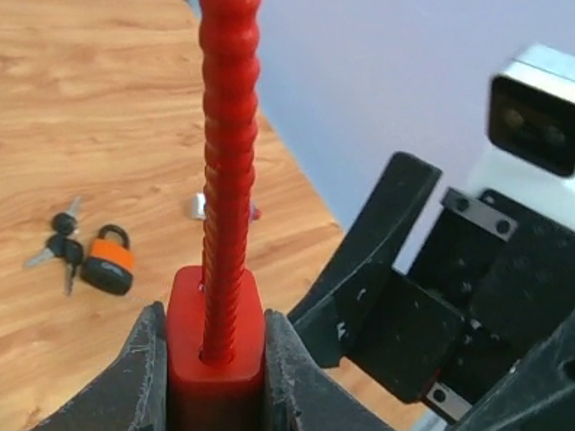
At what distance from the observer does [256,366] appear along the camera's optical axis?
11.0cm

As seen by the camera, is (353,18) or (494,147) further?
(353,18)

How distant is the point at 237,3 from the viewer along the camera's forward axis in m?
0.070

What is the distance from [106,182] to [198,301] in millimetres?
544

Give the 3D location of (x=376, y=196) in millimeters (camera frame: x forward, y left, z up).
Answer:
(277, -38, 8)

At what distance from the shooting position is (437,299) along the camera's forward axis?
0.902 feet

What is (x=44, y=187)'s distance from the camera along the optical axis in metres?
0.583

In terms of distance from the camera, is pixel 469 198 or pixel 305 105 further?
pixel 305 105

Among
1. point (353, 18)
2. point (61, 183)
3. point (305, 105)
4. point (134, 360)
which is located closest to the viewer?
point (134, 360)

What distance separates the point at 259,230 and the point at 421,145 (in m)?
0.256

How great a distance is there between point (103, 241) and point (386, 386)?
359 mm

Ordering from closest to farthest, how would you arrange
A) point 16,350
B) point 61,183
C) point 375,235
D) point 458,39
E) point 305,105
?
point 375,235
point 16,350
point 61,183
point 458,39
point 305,105

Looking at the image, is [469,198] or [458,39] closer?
[469,198]

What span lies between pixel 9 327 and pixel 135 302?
0.409 ft

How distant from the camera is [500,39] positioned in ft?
2.544

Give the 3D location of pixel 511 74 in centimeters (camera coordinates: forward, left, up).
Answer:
(24.7, -8.3, 5.2)

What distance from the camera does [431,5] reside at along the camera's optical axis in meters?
0.812

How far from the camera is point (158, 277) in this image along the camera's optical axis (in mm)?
611

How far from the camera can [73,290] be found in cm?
53.9

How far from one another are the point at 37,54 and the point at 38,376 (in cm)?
37.8

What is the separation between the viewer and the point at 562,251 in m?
0.253

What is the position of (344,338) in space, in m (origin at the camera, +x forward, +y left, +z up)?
(0.279, -0.025, -0.055)

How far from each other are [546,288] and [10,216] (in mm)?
451
